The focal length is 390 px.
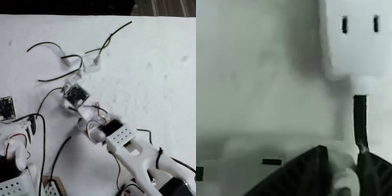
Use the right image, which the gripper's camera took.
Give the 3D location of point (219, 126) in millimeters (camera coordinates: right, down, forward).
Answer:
(-29, 11, 162)

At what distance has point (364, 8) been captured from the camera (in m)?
0.151

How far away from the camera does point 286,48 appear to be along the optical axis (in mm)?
166

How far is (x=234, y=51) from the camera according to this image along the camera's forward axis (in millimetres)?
167

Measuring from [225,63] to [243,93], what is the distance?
14 millimetres

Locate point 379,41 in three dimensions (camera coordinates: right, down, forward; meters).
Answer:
(0.034, -0.022, 0.151)

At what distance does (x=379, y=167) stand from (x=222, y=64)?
0.080 meters

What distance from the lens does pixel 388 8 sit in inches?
5.95

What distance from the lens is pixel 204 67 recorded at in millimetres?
166

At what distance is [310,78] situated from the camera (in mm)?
163

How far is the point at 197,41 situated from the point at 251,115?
38mm

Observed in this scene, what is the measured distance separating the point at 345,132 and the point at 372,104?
16 mm

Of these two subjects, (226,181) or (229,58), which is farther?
(229,58)

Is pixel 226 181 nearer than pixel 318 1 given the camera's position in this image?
Yes

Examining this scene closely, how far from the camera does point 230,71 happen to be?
0.165 m

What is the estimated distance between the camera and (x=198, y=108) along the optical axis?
0.535 ft

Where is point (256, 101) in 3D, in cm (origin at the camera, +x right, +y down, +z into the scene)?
(-1.5, 0.1, 16.3)

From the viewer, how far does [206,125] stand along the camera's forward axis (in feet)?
0.531

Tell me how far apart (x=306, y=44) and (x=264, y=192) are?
7.6 centimetres
